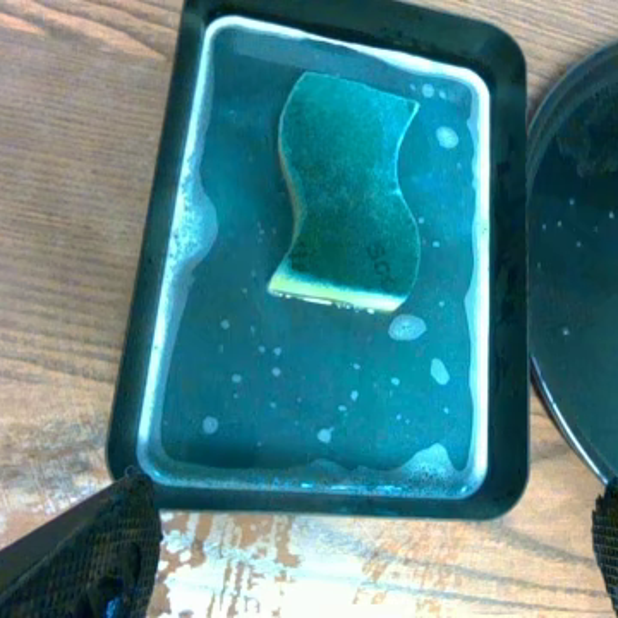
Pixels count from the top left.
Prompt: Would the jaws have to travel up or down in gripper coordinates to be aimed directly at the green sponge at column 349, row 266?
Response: Down

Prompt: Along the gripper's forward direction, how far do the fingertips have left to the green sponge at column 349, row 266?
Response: 18.2 cm

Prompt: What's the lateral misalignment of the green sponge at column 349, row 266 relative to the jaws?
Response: Left: 1.4 cm

